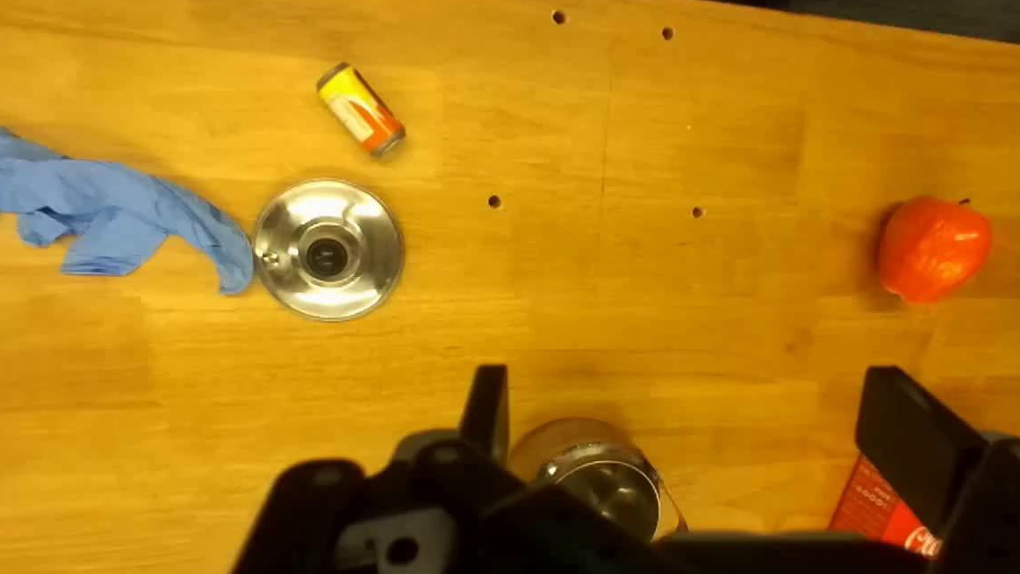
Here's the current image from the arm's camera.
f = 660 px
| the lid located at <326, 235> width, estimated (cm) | 9 |
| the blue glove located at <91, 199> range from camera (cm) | 39 |
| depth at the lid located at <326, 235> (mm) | 421 |
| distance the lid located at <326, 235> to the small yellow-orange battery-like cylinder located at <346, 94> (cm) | 9 |
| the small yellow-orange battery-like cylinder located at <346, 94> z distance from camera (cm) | 40 |
